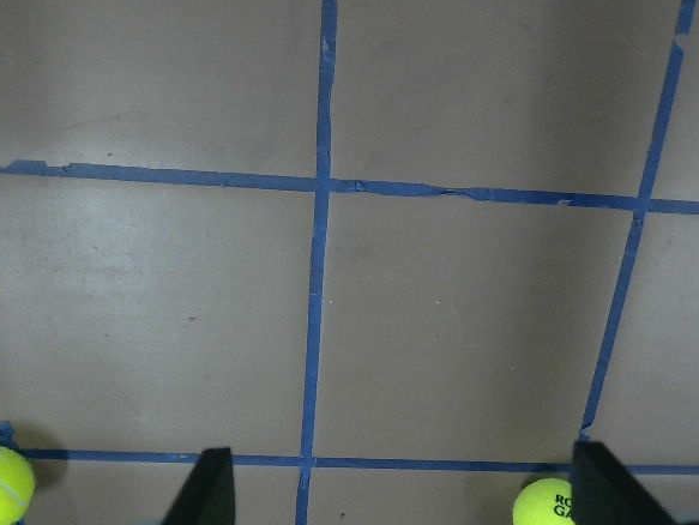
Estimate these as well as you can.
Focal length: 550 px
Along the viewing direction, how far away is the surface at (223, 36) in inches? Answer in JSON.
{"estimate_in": 14.2}
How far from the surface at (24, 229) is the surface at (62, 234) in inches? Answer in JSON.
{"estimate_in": 1.0}
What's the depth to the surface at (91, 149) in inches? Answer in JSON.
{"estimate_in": 15.0}
